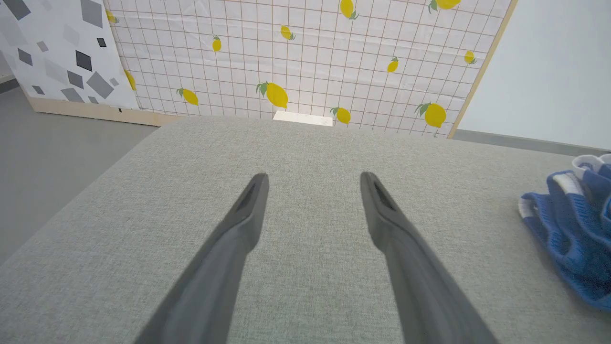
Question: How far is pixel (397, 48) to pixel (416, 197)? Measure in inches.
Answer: 26.0in.

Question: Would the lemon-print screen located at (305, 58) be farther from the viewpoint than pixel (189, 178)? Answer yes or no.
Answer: Yes.

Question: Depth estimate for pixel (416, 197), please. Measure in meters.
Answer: 0.262m.

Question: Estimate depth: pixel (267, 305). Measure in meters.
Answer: 0.165m.

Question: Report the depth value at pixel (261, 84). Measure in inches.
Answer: 34.1in.

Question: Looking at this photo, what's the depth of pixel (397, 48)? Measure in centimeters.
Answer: 74.9cm.

